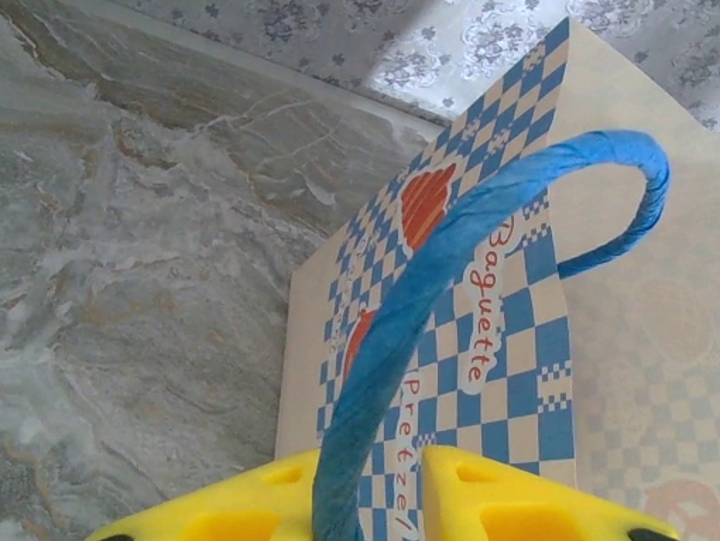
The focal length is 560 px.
Which object has the greater depth, the spot at (482, 502) or the spot at (163, 47)?
=> spot at (163, 47)
Measure how far the spot at (86, 99) and the spot at (482, 502) are from each other. [inches]
=> 17.2
So how far away from us is the spot at (679, 253) in this picture in inches?
=> 11.9
